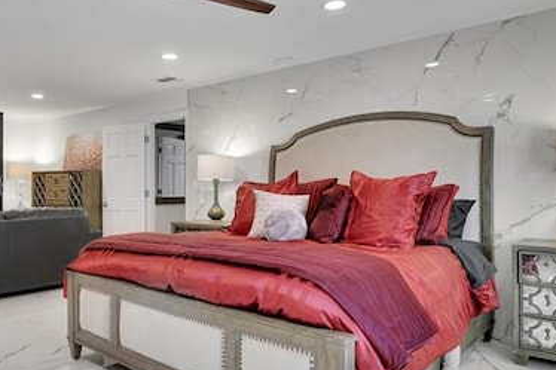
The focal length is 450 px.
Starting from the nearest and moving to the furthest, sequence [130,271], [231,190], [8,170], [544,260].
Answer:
1. [130,271]
2. [544,260]
3. [231,190]
4. [8,170]

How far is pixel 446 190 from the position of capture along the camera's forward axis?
10.8 ft

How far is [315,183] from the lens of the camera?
3.71 m

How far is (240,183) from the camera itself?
4967mm

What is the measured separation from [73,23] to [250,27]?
1.34 m

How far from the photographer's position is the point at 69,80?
5.06 m

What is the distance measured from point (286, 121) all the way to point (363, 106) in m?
0.84

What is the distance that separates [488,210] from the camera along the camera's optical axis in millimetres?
3470

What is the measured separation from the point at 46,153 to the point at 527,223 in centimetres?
728

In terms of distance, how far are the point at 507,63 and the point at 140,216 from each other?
456cm

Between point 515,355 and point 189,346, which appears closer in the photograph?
point 189,346

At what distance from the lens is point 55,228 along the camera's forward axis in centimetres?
454

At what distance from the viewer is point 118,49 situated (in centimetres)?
399

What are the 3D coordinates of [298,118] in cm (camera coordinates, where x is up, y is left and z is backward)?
(65, -18, -451)

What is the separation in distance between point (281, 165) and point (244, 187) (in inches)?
23.0

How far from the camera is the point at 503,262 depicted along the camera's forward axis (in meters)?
3.44

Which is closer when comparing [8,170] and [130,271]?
[130,271]

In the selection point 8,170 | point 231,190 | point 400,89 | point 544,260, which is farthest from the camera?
point 8,170

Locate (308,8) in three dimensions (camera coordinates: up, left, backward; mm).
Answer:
(1224, -199, -3206)

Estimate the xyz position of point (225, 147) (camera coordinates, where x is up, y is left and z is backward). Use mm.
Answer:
(418, 611, -5108)

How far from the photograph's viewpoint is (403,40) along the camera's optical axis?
391cm

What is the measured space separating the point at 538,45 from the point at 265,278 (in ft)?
8.88

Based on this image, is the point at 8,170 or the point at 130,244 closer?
the point at 130,244
